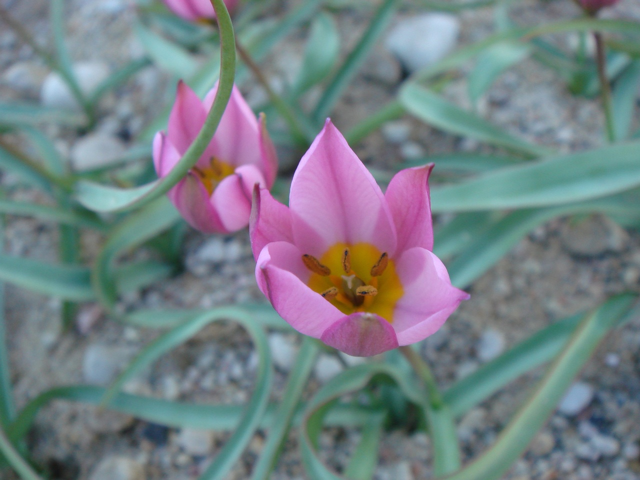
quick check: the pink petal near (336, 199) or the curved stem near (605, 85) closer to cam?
The pink petal
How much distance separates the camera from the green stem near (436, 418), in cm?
22.4 centimetres
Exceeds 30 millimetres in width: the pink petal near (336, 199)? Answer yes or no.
No
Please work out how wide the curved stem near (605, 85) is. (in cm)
0.3 centimetres
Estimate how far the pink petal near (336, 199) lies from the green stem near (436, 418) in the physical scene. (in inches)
3.2 inches
